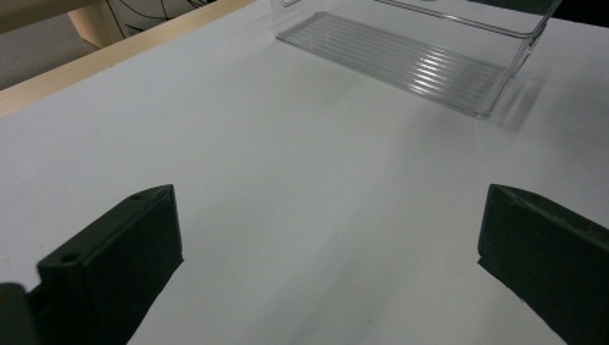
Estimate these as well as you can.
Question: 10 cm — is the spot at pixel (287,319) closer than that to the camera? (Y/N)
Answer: N

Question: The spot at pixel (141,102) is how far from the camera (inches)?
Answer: Roughly 11.6 in

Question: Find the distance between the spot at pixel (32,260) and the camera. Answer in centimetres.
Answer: Roughly 19.1 cm

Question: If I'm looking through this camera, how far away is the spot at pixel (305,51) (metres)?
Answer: Roughly 0.354 m

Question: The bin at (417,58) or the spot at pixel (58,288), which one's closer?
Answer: The spot at pixel (58,288)

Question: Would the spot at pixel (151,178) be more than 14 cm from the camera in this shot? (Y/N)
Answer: Y

